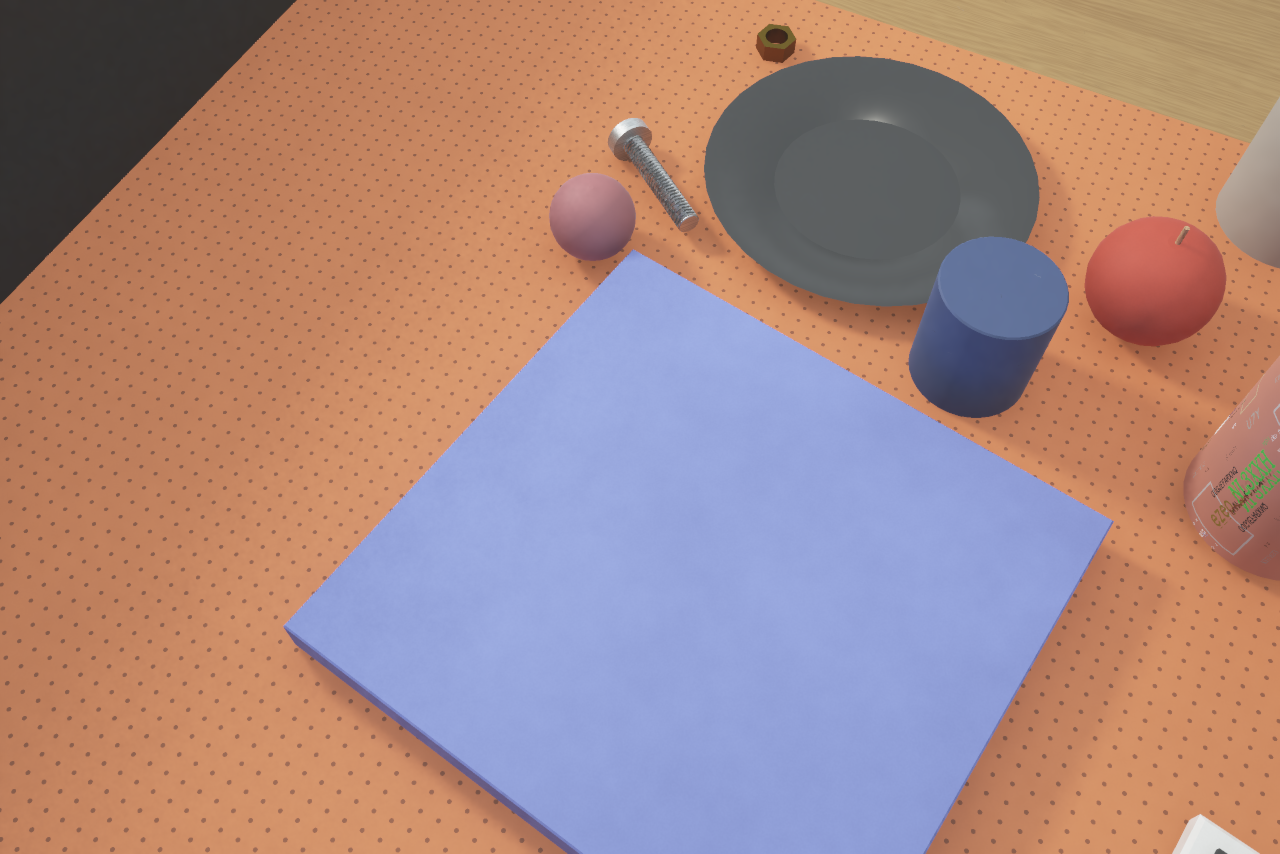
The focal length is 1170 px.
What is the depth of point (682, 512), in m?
0.496
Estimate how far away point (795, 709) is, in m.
0.453
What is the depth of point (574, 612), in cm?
47.3
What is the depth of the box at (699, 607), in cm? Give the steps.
Real span ≈ 25.1 cm
Opposite edges: (438, 459), (975, 764)
Span in the image = √((975 − 438)² + (764 − 459)²) = 618 px
Distance = focal length × real span / span in the image = 1170 × 25.1 / 618 = 47.5 cm
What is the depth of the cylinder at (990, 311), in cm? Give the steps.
Real span ≈ 8.3 cm
Opposite edges: (942, 409), (1025, 243)
Span in the image = √((1025 − 942)² + (409 − 243)²) = 186 px
Distance = focal length × real span / span in the image = 1170 × 8.3 / 186 = 52.2 cm
